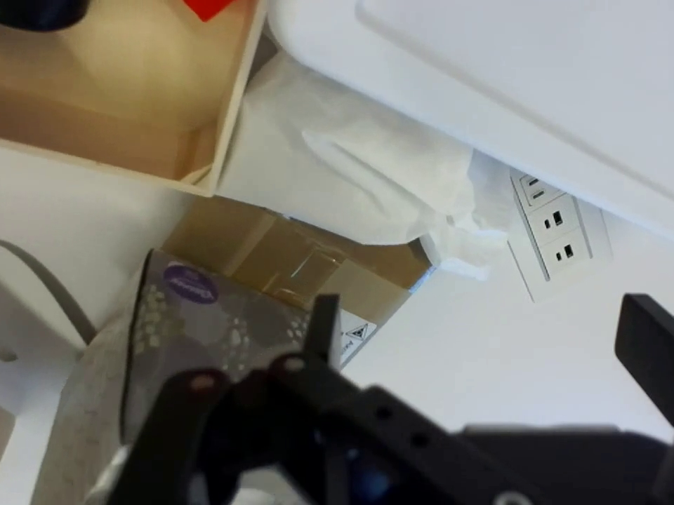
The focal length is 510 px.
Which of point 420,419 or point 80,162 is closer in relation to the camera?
point 420,419

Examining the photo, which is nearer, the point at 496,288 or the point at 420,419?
the point at 420,419

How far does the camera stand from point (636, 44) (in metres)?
0.23

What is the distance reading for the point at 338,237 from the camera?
0.29 meters

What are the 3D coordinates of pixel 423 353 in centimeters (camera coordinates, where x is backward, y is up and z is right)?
(-44.6, -8.9, 7.6)

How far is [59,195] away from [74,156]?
8.0 cm

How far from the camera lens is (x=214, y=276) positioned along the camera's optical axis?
29.1 cm

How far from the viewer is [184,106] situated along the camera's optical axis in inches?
11.39

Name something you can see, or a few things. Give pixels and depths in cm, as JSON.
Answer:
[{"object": "white lid", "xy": [559, 90], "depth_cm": 23.7}, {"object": "wooden box", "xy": [102, 144], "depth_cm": 26.2}, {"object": "paper towel", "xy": [383, 165], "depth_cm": 25.3}]

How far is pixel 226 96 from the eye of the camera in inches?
10.34

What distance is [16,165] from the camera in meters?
0.30

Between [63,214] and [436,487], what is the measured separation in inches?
12.07

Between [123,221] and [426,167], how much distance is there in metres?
0.19

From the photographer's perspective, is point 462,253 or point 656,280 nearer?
point 462,253

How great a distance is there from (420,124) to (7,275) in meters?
0.27

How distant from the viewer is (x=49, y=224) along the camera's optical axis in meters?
0.32

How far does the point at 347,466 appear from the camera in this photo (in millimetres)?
98

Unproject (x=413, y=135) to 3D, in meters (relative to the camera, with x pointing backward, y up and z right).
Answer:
(-0.253, 0.058, 0.038)
